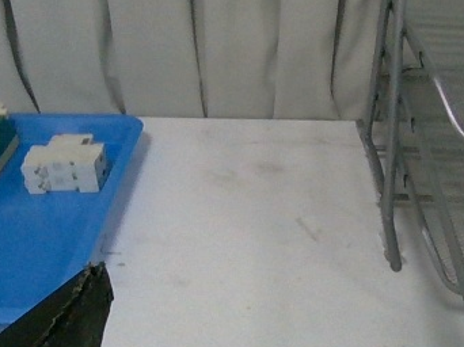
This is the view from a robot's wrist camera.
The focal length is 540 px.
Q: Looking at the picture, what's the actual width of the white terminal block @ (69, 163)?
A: Something like 82mm.
